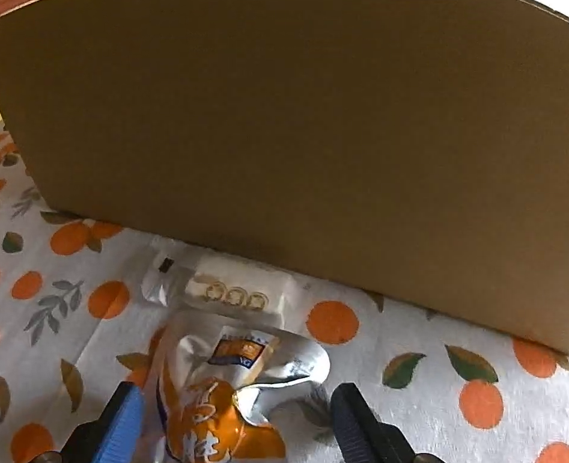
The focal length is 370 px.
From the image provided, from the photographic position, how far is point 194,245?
0.551 feet

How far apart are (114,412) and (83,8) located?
0.405 feet

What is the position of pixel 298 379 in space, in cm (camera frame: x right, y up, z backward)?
(0.5, -4.7, -11.2)

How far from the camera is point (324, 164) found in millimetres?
113

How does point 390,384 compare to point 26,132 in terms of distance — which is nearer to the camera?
point 390,384

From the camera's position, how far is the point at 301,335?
0.410ft

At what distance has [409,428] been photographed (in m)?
0.110

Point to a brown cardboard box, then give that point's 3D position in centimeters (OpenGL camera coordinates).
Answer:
[337,136], at (1.5, 2.8, -10.4)

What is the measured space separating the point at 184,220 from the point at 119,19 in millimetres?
90

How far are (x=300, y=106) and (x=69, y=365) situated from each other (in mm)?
128

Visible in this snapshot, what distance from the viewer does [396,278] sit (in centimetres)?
13.8

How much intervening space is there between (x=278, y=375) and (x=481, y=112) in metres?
0.098

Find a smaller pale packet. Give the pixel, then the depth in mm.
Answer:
[229, 286], 134 mm

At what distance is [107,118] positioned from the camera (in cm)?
12.4

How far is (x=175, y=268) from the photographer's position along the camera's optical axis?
147mm

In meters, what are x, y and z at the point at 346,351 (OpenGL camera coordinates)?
(0.024, -0.044, -0.132)

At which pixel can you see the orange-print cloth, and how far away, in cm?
(517, 436), 10.5 cm

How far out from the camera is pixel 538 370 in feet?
0.408

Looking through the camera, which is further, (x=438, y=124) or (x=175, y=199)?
(x=175, y=199)

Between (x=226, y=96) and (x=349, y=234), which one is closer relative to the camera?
(x=226, y=96)
